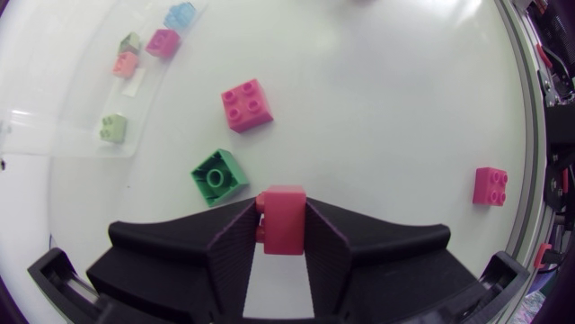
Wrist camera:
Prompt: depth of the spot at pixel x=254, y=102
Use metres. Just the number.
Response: 0.148

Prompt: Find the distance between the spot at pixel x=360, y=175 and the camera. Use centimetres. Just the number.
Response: 14.2

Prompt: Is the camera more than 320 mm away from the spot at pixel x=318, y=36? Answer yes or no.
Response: no

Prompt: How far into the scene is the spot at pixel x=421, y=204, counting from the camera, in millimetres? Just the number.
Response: 127

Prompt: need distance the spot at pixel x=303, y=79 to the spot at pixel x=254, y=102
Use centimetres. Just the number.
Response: 4.8

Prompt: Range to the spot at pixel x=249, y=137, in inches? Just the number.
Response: 6.5

